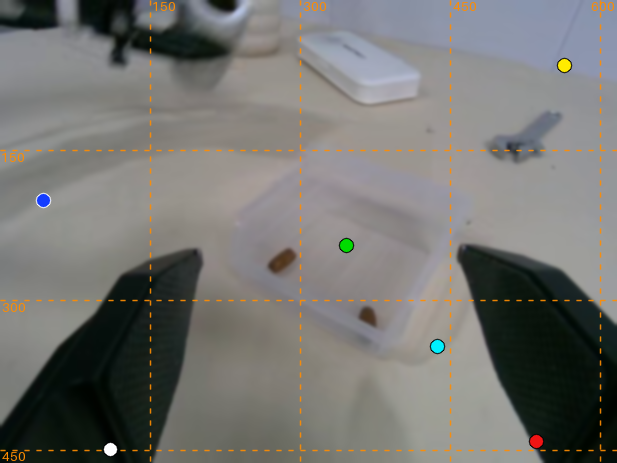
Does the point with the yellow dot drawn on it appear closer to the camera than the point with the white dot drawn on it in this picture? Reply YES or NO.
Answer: NO
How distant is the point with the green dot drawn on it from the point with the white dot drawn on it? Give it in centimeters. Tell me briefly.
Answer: Around 20.4 centimeters, point to point.
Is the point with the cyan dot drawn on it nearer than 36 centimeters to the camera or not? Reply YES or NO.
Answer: YES
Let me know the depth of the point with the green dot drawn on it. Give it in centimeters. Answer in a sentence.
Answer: It's about 25.2 centimeters away.
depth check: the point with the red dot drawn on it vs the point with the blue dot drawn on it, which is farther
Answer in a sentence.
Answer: The point with the blue dot drawn on it, it's more distant.
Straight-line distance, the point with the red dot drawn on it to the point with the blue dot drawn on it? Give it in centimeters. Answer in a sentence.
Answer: They're about 32.6 centimeters apart.
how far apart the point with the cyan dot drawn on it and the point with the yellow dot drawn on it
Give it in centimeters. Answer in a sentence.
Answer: The distance is about 53.8 centimeters.
